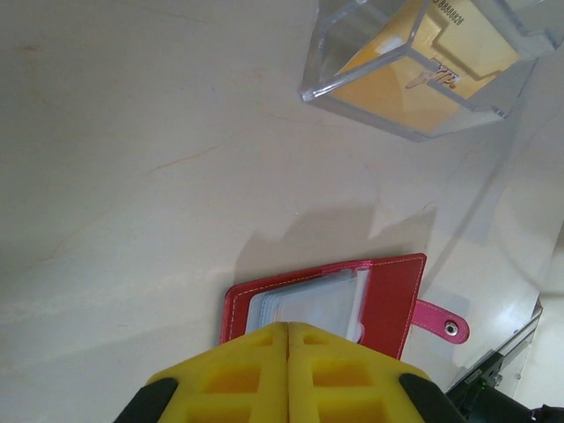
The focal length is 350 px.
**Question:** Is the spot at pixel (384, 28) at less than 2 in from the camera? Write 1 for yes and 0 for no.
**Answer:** 0

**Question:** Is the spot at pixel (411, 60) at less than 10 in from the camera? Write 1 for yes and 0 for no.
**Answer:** 1

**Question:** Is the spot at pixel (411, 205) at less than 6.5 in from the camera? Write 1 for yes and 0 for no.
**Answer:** 0

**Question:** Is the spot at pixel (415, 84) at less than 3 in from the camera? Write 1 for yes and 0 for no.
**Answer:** 0

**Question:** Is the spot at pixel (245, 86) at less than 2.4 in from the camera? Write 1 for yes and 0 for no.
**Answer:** 0

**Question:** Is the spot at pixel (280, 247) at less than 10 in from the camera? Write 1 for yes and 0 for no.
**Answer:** 1

